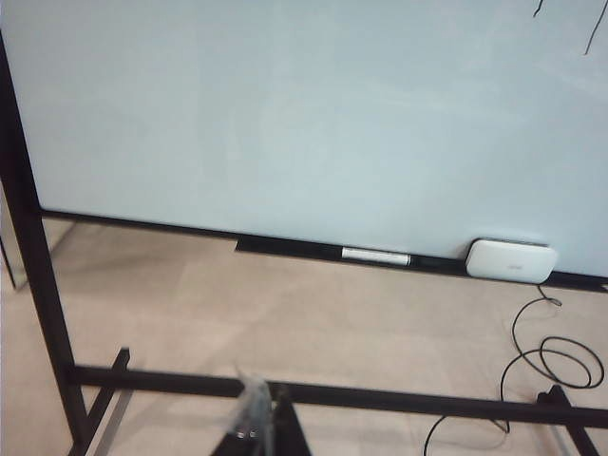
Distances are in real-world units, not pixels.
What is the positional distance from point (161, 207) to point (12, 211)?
215mm

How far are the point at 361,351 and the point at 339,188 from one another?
0.925 m

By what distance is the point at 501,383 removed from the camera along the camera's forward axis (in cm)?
137.2

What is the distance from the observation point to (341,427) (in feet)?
3.877

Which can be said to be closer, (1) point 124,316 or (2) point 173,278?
(1) point 124,316

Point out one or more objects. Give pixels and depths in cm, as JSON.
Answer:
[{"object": "whiteboard", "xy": [286, 124], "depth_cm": 57.8}, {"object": "eraser box", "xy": [510, 261], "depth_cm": 65.7}]

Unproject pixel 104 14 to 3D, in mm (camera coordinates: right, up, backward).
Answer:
(-244, 252, -509)

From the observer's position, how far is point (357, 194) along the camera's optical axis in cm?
63.2

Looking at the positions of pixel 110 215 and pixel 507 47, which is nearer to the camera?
pixel 507 47

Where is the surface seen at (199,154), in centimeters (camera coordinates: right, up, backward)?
(-15.7, 10.4, -60.2)

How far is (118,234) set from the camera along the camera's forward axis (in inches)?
71.21

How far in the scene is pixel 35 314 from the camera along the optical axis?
4.532 ft

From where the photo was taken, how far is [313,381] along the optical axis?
129.4cm

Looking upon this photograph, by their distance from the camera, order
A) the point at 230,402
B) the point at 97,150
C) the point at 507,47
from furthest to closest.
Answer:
the point at 230,402 > the point at 97,150 > the point at 507,47

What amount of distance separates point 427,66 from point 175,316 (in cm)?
120.2

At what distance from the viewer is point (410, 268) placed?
0.676 meters

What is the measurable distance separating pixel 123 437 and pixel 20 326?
546 mm

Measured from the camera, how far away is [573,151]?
59.3 centimetres
